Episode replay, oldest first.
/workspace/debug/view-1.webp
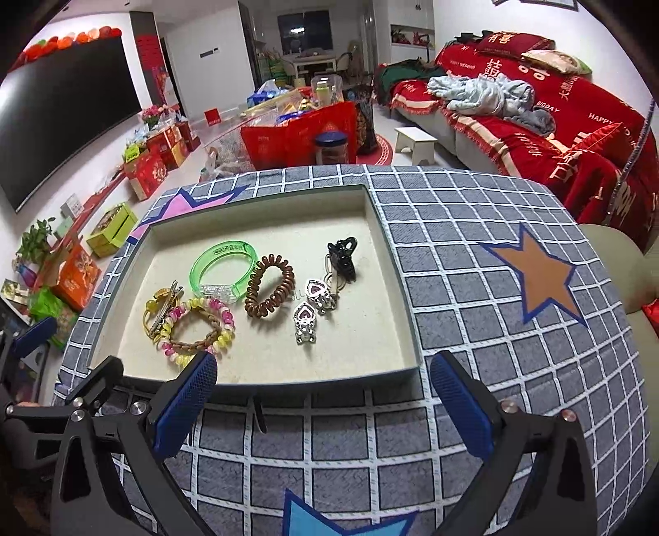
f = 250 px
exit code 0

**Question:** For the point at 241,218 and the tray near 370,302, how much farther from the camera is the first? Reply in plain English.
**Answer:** About 0.077 metres.

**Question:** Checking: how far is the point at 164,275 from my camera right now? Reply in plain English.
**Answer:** Depth: 0.263 metres.

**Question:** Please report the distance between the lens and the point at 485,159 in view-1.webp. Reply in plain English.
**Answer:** Depth: 0.910 metres.

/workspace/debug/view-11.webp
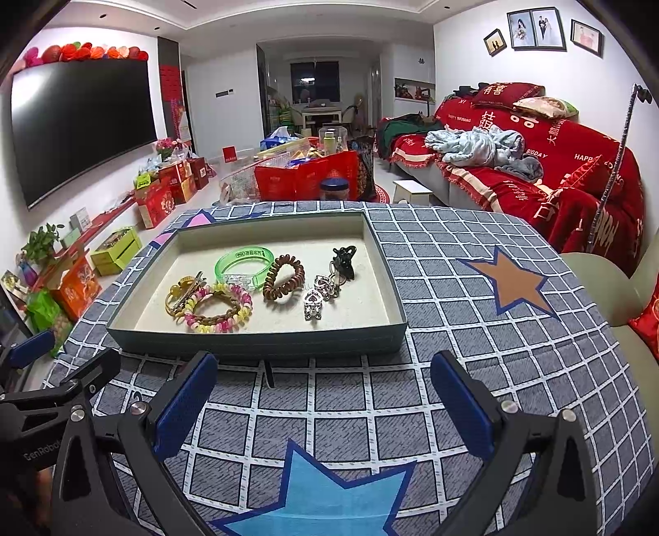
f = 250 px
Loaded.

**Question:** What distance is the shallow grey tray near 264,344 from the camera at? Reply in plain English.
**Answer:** Depth: 0.192 metres.

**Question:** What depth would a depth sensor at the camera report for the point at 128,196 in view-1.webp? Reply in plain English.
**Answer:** About 1.598 metres.

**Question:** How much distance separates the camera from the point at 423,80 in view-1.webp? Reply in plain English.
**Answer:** That's 1.670 metres.

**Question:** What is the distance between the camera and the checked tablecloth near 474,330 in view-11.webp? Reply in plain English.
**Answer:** Roughly 0.215 metres.

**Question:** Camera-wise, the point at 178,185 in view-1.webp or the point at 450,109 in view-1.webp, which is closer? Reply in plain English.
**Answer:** It looks like the point at 450,109 in view-1.webp is nearer.

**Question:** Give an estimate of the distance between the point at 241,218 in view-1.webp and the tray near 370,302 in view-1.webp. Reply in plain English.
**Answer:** They're about 0.184 metres apart.

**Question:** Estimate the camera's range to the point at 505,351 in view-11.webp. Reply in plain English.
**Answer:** I'd estimate 0.190 metres.

